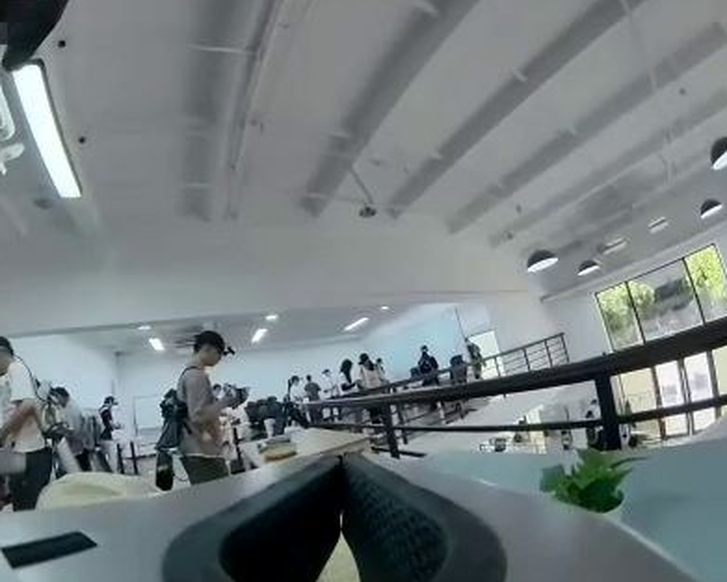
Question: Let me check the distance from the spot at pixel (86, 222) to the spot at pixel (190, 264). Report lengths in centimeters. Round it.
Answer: Approximately 136 cm.

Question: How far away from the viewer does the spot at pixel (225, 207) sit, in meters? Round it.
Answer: Approximately 3.22 m.

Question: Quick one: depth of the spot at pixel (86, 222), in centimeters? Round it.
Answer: Approximately 234 cm.

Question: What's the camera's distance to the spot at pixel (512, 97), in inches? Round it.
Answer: Approximately 115 in.

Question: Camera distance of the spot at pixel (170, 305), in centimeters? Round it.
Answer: Approximately 275 cm.

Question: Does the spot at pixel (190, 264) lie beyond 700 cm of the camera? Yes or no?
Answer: No.

